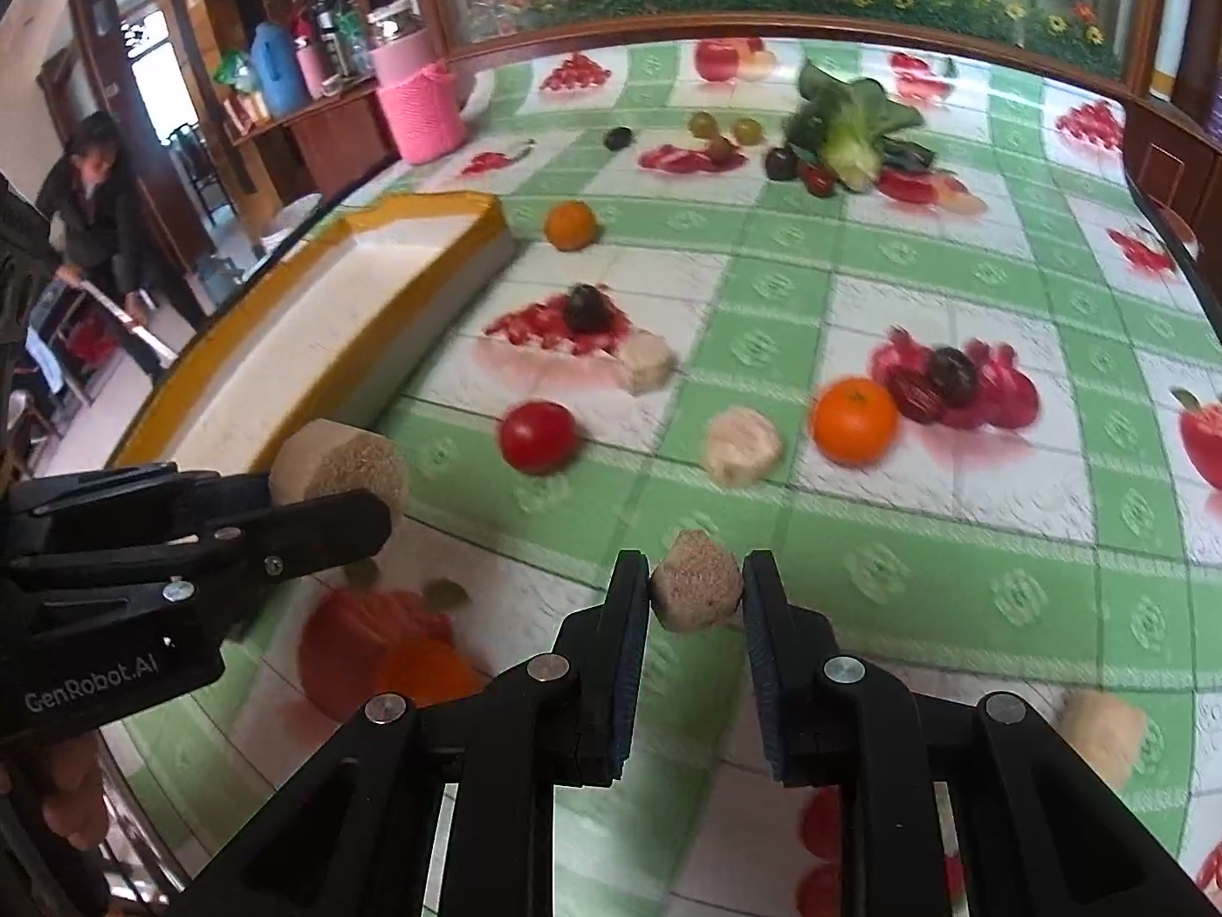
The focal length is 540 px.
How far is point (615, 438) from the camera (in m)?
0.226
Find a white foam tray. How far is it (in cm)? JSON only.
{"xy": [345, 308], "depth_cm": 31.5}
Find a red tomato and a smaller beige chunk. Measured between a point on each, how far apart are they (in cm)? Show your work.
Red tomato: at (538, 437), depth ~ 20.2 cm
Smaller beige chunk: at (698, 588), depth ~ 11.4 cm
Difference in the image plane ~ 6.8 cm
Depth difference = 20.2 - 11.4 = 8.8 cm
Distance = sqrt(difference in the image plane**2 + depth difference**2) = sqrt(6.8**2 + 8.8**2) = 11.1 cm
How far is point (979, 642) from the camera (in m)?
0.158
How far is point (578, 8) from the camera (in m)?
1.015
